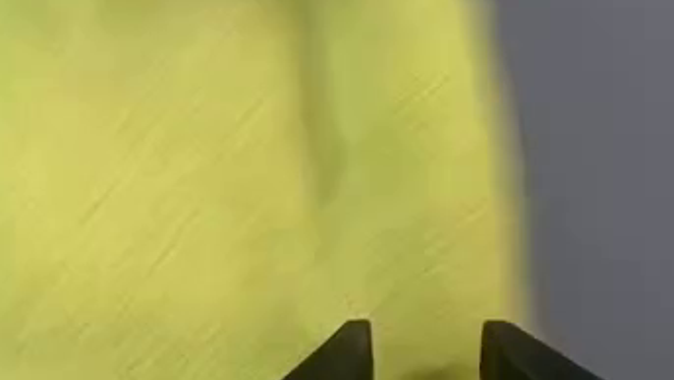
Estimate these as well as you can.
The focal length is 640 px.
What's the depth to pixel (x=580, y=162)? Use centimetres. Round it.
18
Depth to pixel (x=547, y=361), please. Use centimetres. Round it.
8
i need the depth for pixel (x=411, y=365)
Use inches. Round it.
6
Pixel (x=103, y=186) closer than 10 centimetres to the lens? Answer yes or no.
no
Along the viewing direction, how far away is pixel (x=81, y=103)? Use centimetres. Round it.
18
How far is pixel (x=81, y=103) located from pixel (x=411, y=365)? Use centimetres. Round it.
11
